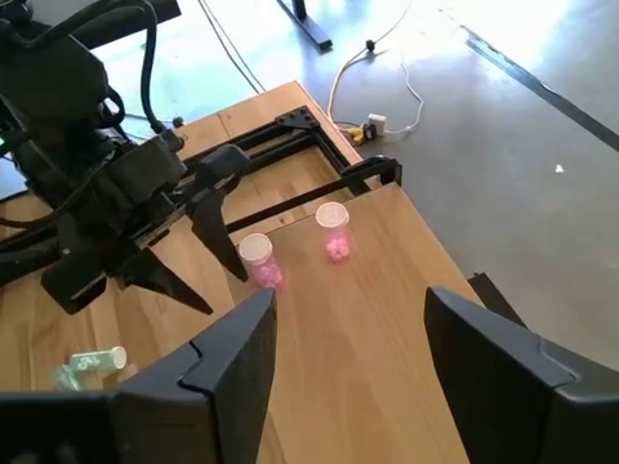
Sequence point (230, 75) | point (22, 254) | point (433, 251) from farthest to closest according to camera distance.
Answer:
point (230, 75) → point (22, 254) → point (433, 251)

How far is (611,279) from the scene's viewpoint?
1357 millimetres

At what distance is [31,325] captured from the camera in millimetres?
580

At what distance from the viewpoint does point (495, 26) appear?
225.8 centimetres

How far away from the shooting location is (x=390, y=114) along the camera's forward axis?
2.007 metres

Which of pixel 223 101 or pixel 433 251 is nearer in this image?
pixel 433 251

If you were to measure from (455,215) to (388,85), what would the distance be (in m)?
0.871

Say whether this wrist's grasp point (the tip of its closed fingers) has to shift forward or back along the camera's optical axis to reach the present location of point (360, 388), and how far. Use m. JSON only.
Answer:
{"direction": "forward", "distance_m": 0.214}

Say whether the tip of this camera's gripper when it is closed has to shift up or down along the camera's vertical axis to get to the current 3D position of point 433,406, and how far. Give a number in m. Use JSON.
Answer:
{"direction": "down", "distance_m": 0.110}

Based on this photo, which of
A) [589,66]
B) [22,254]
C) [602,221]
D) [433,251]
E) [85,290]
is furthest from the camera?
[589,66]

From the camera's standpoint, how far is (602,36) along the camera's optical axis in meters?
2.061

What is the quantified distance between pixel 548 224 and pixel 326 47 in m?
1.573

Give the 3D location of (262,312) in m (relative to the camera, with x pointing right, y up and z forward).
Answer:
(-0.010, -0.017, 0.089)

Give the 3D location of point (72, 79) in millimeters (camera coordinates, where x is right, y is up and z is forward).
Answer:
(-157, 102, 279)

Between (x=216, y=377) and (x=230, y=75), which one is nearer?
(x=216, y=377)

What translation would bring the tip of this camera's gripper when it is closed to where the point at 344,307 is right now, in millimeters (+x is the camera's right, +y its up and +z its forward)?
(18, -47, 253)

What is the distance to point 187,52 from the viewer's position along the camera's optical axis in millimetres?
2568

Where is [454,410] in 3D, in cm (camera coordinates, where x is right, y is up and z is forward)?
(3.1, -3.9, 8.9)

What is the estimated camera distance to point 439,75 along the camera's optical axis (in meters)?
2.103

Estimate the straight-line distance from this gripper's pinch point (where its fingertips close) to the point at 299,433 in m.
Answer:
0.245

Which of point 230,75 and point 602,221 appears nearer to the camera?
point 602,221

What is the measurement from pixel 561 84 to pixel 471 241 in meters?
1.012

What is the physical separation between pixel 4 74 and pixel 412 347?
34.1cm

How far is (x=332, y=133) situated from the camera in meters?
0.689

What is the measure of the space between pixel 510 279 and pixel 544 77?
1.138 m

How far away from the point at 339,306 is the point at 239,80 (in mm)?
2214

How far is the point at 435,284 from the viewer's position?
36.1 cm
